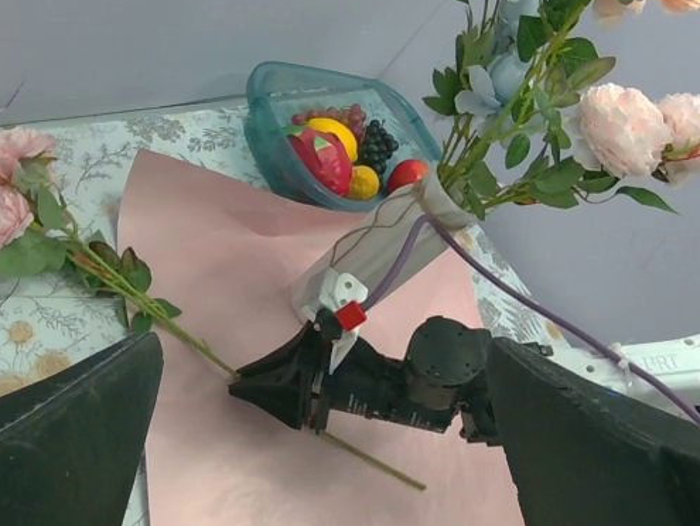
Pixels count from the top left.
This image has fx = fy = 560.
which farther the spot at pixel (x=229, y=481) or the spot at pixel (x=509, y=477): spot at pixel (x=509, y=477)
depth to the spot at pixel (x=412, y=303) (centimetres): 81
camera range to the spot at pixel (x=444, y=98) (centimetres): 50
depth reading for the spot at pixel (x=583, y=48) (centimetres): 41
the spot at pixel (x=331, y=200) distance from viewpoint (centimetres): 68
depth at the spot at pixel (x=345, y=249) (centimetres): 58
